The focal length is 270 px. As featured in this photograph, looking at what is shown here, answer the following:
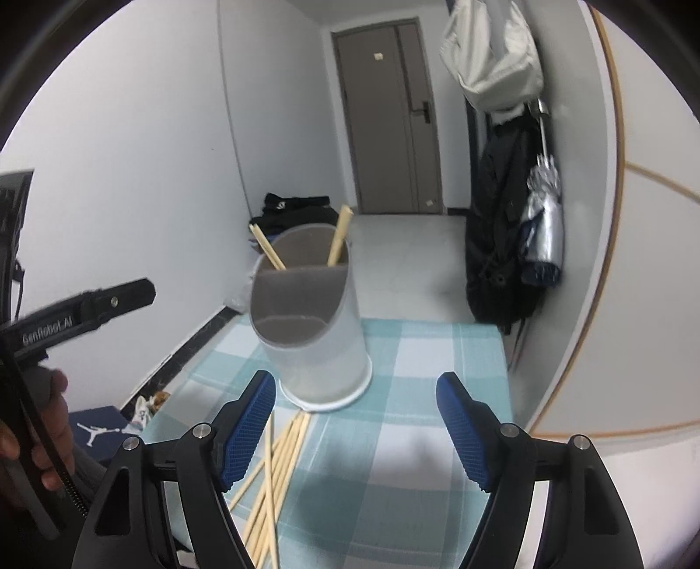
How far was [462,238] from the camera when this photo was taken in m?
1.834

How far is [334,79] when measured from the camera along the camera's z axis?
1893 millimetres

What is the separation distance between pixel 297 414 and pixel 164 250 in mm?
1023

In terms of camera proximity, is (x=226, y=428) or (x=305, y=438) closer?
(x=226, y=428)

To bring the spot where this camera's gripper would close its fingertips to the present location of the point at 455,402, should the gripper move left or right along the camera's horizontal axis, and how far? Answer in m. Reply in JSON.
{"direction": "right", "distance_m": 0.035}

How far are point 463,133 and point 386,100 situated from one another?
2.505 ft

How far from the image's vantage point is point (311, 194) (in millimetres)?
1969

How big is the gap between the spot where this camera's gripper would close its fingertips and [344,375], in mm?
147

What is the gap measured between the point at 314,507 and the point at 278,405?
0.139m

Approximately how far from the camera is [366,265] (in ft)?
5.310

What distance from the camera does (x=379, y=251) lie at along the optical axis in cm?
178.9

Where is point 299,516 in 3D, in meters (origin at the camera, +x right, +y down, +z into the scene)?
(-0.052, 0.190, 0.182)

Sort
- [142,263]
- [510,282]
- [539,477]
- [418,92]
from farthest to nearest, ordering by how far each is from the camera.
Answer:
[418,92] > [142,263] > [510,282] > [539,477]

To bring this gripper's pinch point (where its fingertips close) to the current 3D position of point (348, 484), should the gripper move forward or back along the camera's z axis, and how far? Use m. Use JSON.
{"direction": "forward", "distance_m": 0.081}

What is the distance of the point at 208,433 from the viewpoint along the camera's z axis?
69 millimetres

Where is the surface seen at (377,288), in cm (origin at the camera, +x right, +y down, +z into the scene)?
(10.2, -7.7, 137.1)

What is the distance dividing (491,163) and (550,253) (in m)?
0.187

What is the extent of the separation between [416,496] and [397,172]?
8.484 feet

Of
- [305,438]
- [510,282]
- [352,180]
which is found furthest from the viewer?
[352,180]

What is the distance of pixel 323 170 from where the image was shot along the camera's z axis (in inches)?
82.14

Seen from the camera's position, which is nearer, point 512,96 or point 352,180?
point 512,96

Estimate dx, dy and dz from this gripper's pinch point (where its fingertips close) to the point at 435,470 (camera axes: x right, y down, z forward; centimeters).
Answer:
(7.1, 11.8, 8.0)

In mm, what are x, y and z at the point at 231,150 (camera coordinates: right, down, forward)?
(-668, -812, 1146)

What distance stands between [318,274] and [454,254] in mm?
1520

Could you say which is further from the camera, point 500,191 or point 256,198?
point 256,198

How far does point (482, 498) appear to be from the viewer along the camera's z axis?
0.172 meters

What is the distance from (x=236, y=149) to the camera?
46.16 inches
